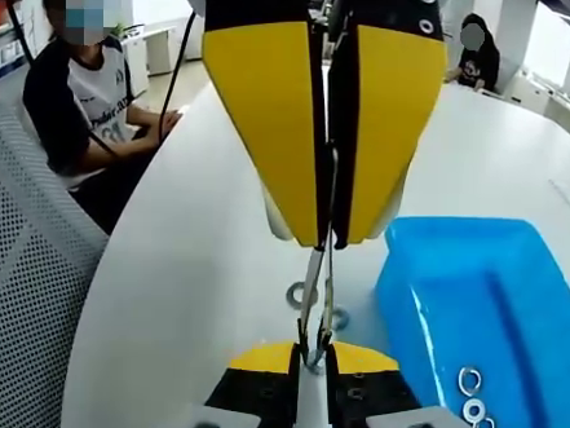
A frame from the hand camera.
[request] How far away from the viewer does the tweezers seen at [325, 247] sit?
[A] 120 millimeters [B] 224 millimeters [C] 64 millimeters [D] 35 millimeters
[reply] [C]
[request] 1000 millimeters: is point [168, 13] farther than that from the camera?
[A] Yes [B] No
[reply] [A]
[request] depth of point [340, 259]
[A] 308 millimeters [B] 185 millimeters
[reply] [B]
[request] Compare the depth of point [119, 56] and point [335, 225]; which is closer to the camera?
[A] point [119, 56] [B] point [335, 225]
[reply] [B]
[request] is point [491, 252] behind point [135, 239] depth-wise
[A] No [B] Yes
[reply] [A]
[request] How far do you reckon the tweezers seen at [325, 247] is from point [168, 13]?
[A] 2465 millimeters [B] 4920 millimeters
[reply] [B]
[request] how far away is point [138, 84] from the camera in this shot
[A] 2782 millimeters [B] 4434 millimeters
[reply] [A]
